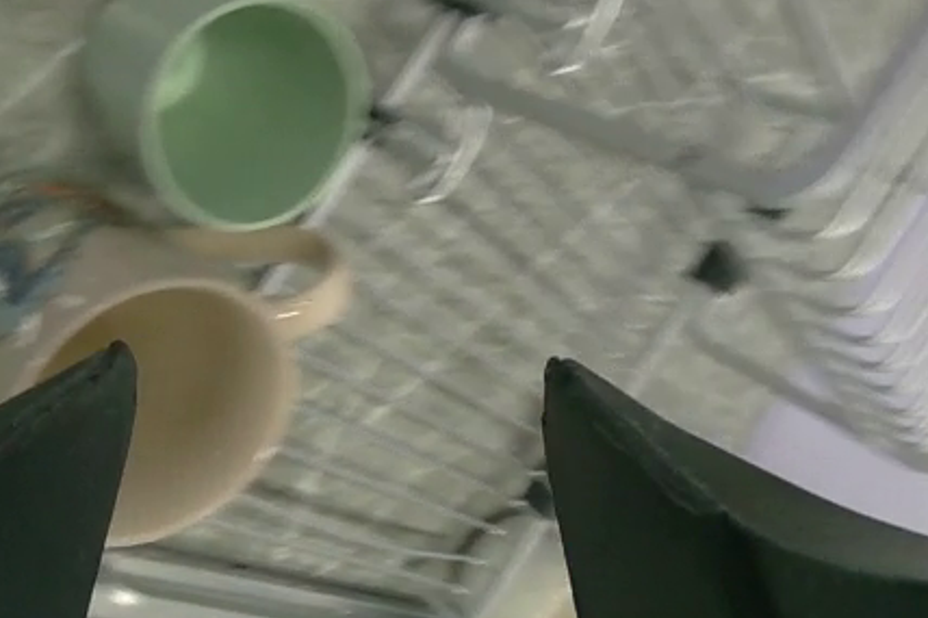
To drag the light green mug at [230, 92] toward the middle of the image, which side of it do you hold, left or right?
Right.
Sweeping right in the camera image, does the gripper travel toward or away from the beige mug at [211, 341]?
Away from.
